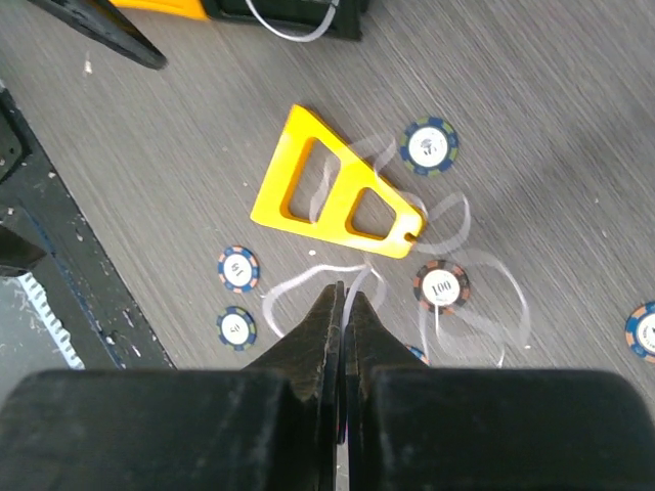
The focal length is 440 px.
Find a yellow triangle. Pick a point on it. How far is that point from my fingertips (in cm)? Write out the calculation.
Where the fingertips would meet: at (343, 297), depth ≈ 14.9 cm
Yellow triangle: at (306, 130), depth ≈ 32.4 cm
Forward = object depth - fingertip depth = 32.4 - 14.9 = 17.5 cm
Right of the fingertips ≈ -3.1 cm
Down from the fingertips ≈ -10.2 cm
Distance = sqrt(forward^2 + right^2 + down^2) = sqrt(17.5^2 + (-3.1)^2 + (-10.2)^2) = 20.5 cm
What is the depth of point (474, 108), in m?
0.296
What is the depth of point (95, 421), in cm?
3.2
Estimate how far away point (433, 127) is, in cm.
30.5
